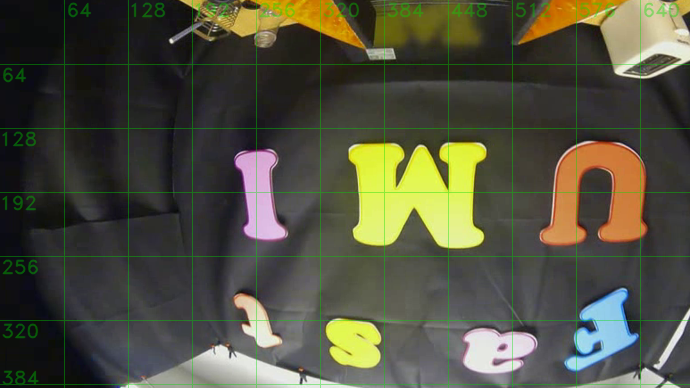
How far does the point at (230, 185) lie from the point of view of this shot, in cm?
86.0 centimetres
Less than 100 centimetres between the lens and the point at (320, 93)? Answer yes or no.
yes
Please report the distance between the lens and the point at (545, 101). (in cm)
49.7 centimetres
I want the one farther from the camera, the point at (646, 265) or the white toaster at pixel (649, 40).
the point at (646, 265)
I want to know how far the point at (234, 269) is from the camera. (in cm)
90.7 centimetres
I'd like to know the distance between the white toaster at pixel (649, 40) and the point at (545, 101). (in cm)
31.0 centimetres
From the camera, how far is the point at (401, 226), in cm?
70.8 centimetres
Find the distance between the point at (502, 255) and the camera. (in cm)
62.3 centimetres
